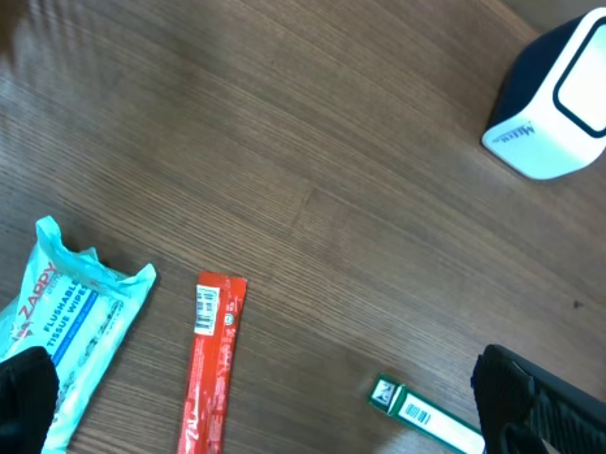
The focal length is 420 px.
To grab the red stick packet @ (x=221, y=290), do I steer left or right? Left.
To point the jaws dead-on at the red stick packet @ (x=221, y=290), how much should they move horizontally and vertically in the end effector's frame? Left 3.2cm, then down 10.2cm.
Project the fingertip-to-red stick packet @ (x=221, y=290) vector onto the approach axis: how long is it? 17.4cm.
